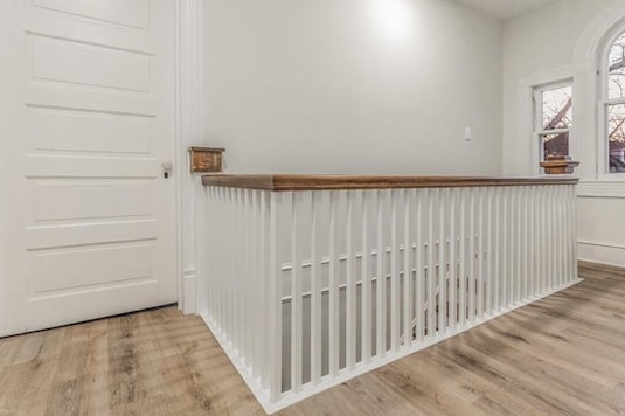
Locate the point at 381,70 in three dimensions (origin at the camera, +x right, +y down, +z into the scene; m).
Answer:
(0.58, -1.16, 2.92)

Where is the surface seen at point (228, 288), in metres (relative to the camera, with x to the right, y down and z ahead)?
(-0.39, 0.37, 1.69)

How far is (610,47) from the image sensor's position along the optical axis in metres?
3.11

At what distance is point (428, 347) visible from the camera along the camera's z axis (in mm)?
1627

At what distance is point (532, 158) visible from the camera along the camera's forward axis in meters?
3.72

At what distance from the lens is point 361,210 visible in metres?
1.46

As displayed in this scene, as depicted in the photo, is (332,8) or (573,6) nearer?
(332,8)

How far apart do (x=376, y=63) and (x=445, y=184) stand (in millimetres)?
1624

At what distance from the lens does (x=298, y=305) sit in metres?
1.29

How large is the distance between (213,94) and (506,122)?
3.35 m

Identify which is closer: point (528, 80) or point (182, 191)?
point (182, 191)

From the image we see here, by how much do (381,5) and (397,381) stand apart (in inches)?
112

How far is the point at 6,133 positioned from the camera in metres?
1.73

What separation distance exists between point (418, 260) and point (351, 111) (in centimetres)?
150

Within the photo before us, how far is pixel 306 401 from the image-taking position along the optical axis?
1.26 m

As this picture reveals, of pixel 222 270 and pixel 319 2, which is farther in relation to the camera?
pixel 319 2

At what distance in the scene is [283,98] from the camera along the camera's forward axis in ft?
7.79

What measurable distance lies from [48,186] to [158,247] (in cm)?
62

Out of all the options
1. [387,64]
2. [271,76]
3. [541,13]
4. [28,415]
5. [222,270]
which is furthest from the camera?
[541,13]

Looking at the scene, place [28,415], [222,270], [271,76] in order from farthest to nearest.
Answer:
[271,76]
[222,270]
[28,415]

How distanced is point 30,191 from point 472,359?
222 cm

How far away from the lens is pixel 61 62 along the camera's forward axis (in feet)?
5.97

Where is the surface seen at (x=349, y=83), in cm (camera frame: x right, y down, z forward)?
(30, -98, 273)
